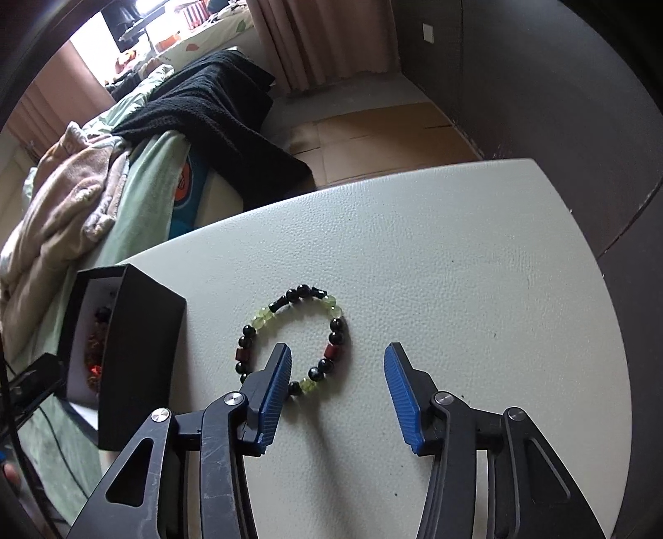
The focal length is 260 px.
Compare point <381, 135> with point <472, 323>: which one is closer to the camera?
point <472, 323>

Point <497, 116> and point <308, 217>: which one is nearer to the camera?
point <308, 217>

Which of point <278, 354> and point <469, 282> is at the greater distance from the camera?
point <469, 282>

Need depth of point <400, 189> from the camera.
around 0.163 metres

